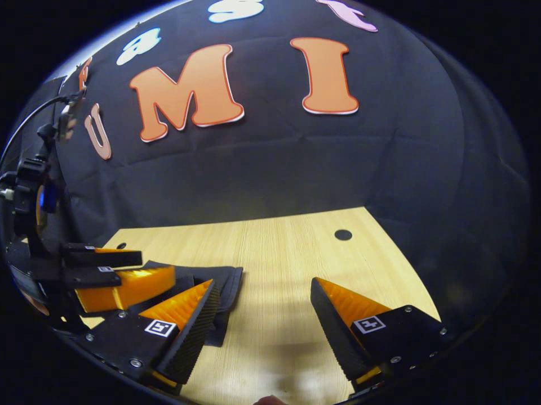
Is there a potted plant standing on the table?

No, there is no potted plant on the table.

Give an estimate of the distance between the spot at column 230, row 280 and the spot at pixel column 231, row 144. Answer in a sentence.

That's roughly 41.4 cm.

Quick one: depth of the spot at pixel column 231, row 144? Tell me briefly.

About 49.1 cm from the camera.

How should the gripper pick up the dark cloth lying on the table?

Pinch a loose edge or fold between the fingertips, close firmly, and lift slowly.

Next: the spot at pixel column 255, row 222 or the spot at column 230, row 280, which is closer to the camera? Answer in a sentence.

The nearer one is the spot at column 230, row 280.

Is the camera closer to the spot at pixel column 373, row 162 than to the spot at pixel column 352, row 106? Return a boolean.

False

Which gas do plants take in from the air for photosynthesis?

Carbon dioxide

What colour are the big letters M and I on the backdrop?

Orange

